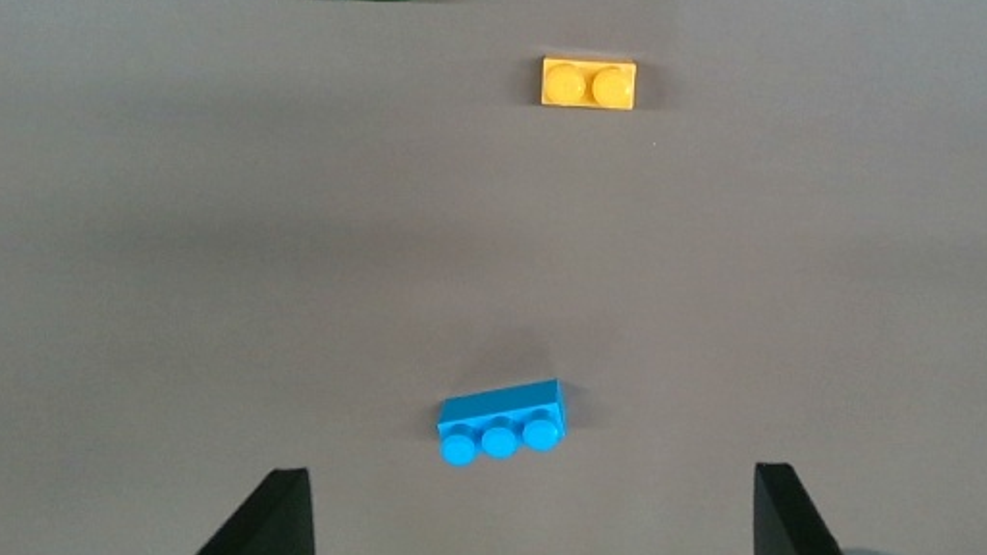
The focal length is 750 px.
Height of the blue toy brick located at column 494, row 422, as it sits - 2 inches.
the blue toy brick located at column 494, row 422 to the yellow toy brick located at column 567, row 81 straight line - 10 inches.
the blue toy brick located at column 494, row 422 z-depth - 22 inches.
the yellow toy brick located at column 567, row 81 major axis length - 2 inches.
